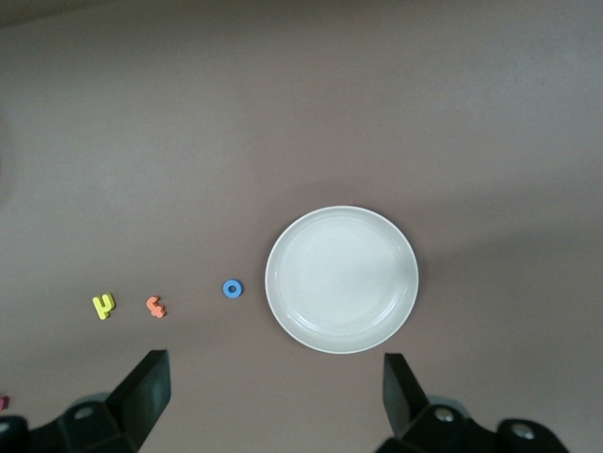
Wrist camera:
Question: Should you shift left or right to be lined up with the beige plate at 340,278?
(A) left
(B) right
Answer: B

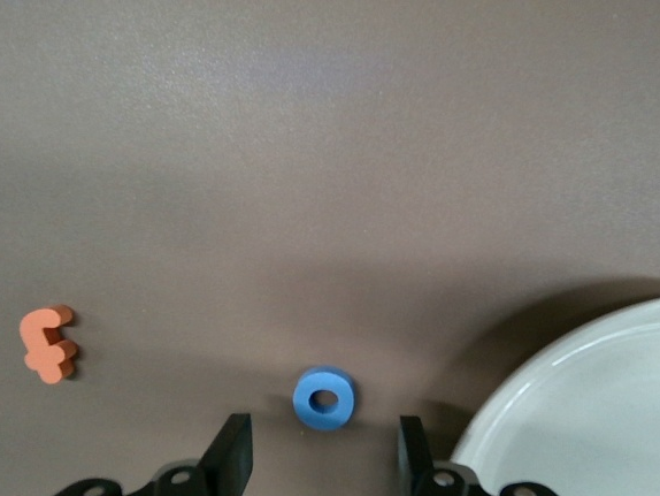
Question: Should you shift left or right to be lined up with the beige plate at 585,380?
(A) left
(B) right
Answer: B

